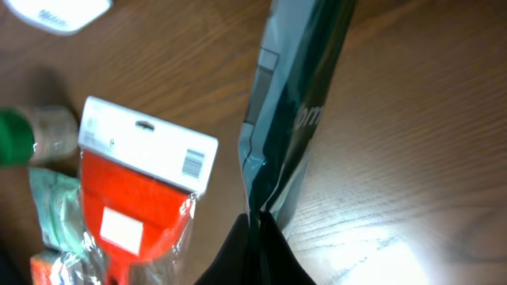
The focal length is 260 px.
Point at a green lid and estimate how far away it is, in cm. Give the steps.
Location: (17, 134)
Opposite edges: (17, 112), (17, 163)
Apparent size = 163 − 112 = 51 px
Real size ≈ 5.8 cm
Distance = focal length × real size ÷ apparent size = 260 × 5.8 ÷ 51 = 29.6 cm
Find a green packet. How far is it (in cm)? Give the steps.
Location: (53, 187)
Opposite edges: (53, 172), (62, 251)
Apparent size = √((62 − 53)² + (251 − 172)²) = 80 px
Real size ≈ 11.5 cm
Distance = focal length × real size ÷ apparent size = 260 × 11.5 ÷ 80 = 37.4 cm
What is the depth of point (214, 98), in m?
0.28
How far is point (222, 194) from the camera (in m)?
0.30
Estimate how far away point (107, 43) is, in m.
0.32
